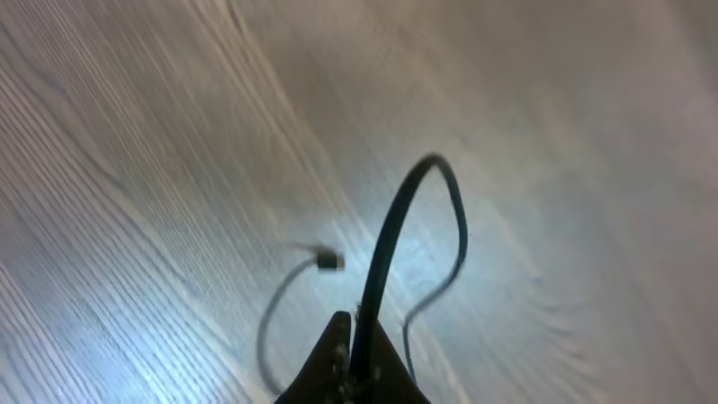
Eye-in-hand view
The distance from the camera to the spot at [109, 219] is 31.1 cm.
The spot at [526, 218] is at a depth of 34.9 cm.
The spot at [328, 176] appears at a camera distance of 32.7 cm.
